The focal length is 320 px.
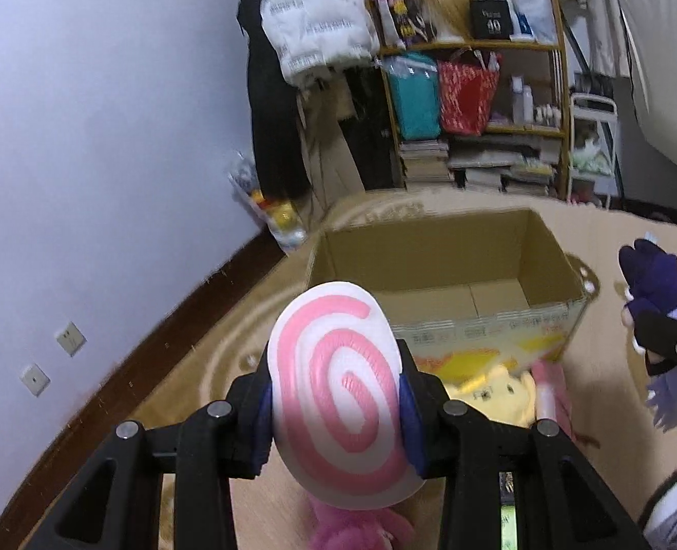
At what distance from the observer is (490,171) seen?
3.549ft

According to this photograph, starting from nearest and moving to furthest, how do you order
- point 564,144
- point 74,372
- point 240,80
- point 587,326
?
1. point 587,326
2. point 74,372
3. point 564,144
4. point 240,80

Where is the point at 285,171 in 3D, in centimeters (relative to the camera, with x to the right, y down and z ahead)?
(-19.7, -37.9, 111.4)

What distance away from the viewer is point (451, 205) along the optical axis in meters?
0.572

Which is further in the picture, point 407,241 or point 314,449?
point 407,241

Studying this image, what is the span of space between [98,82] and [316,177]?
905 mm

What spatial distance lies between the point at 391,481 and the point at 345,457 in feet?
0.057

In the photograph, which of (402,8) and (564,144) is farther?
(564,144)

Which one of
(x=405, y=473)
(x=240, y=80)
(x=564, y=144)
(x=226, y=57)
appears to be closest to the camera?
(x=405, y=473)

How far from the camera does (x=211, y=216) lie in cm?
117.0

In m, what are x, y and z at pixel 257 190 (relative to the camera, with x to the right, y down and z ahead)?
(-0.312, -0.323, 1.164)

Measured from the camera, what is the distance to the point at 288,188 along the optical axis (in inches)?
45.57

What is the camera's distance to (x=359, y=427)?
8.7 cm

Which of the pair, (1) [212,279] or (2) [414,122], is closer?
(2) [414,122]

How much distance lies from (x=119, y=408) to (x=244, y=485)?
985mm

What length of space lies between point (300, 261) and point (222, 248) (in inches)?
32.54

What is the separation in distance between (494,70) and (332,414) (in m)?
1.117

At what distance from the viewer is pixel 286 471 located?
9.77 inches

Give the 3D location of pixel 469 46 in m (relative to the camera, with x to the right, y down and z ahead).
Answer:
(0.450, -0.772, 0.800)

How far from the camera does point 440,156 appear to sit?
110.0 cm

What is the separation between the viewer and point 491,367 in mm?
260

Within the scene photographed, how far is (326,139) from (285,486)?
1.131 metres

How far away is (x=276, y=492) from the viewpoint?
230mm
